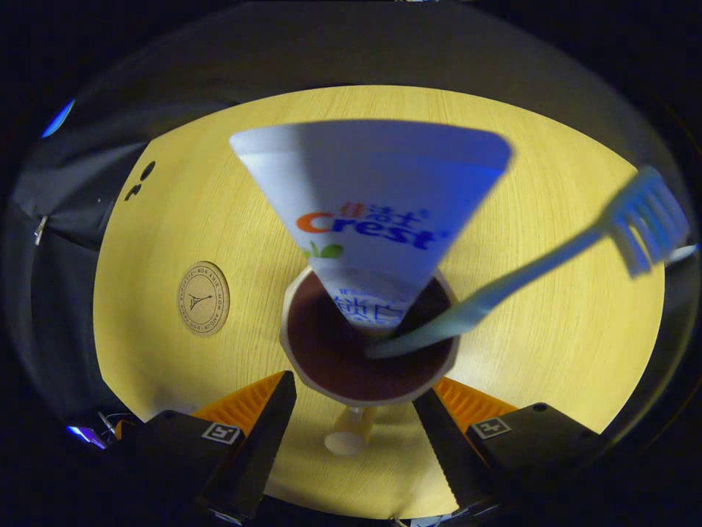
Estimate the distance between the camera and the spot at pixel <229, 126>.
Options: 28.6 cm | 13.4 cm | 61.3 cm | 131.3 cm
28.6 cm

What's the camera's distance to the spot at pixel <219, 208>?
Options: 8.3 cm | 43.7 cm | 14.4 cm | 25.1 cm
25.1 cm

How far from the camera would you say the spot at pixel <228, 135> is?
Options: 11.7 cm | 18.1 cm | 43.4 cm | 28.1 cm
28.1 cm

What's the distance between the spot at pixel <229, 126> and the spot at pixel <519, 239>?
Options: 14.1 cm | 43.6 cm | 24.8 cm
43.6 cm

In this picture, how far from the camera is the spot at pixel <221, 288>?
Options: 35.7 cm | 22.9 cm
22.9 cm

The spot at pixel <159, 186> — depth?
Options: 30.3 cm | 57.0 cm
30.3 cm

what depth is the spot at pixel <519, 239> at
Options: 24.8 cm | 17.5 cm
17.5 cm

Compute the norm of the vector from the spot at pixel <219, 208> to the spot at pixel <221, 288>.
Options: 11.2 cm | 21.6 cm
11.2 cm

